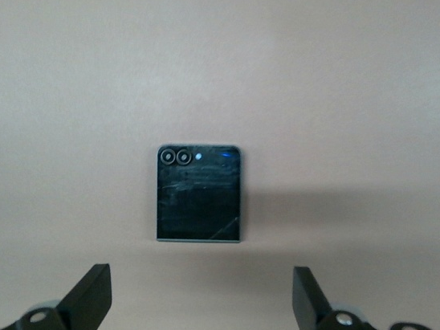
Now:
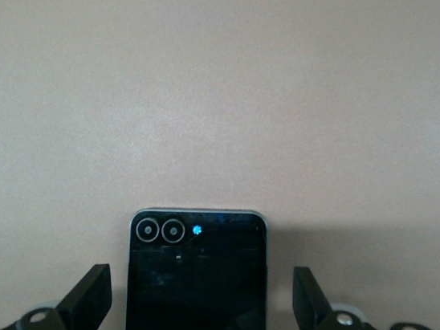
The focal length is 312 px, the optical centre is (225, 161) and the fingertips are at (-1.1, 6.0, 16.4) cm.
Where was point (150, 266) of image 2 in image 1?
[169, 182]
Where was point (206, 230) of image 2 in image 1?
[204, 156]
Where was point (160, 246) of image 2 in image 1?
[176, 167]
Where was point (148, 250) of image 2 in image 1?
[169, 169]
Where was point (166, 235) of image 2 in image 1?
[179, 159]
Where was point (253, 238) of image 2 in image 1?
[232, 163]
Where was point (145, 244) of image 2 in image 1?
[167, 165]
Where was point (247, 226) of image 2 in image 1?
[229, 154]
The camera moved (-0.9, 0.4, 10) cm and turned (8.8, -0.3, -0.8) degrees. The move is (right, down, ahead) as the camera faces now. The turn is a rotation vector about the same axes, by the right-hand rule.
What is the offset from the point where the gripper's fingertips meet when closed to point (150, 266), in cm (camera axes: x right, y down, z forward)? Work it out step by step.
In image 1: (169, 182)
Lens distortion: small
Corrected for the turn = (169, 182) rotated by (-8.8, 0.3, 0.8) degrees = (169, 230)
Shift in y = 230 - 266 = -36 px
Pixels from centre = 230 - 161 = 69 px
Depth = (focal length × move down - pixels from centre × move ahead) / shift = (312 × 0.4 - 69 × 10) / (-36) = (124.8 - 690) / (-36) = -565.2 / (-36) = 15.7 cm
Right of the camera = (x - centre x) × depth / focal length = (150 - 225) × 15.7 / 312 = -3.8 cm
Down from the camera = (y - centre y) × depth / focal length = (266 - 161) × 15.7 / 312 = 5.3 cm
Offset = (right, down, depth) - fingertips = (-3.8, 5.3, 15.7) - (-1.1, 6.0, 16.4) = (-2.7, -0.7, -0.7) cm
Between the fingers? maybe
